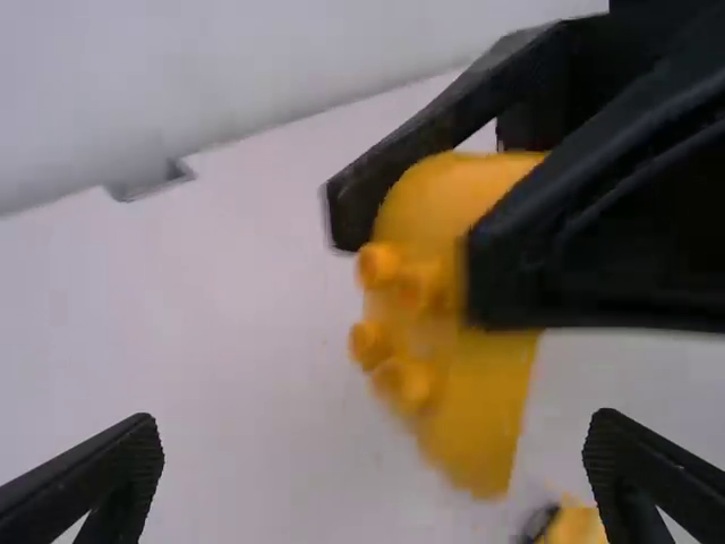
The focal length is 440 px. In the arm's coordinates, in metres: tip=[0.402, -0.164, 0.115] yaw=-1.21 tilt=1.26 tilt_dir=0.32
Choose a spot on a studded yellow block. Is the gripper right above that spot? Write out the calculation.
Studded yellow block: at (487, 387)
Spot straight below the gripper: (374, 436)
Gap right in the image: about 0.016 m
Gap up in the image: about -0.003 m
Image right, in the arm's axes = (cos(yaw), sin(yaw)) = (cos(-1.21), sin(-1.21)) = (0.353, -0.936)
Image up, in the arm's axes = (-sin(yaw), cos(yaw)) = (0.936, 0.353)
Move = gap right * image right + gap up * image up = 0.016 * (0.353, -0.936) + (-0.003) * (0.936, 0.353) = (0.003, -0.016) m
Goal = tip + move = (0.402, -0.164) + (0.003, -0.016) = (0.405, -0.180) m
Length of the move = sqrt(0.003^2 + (-0.016)^2) = 0.016 m
Lined up (within 0.02 m)? 0.016 < 0.02, so yes
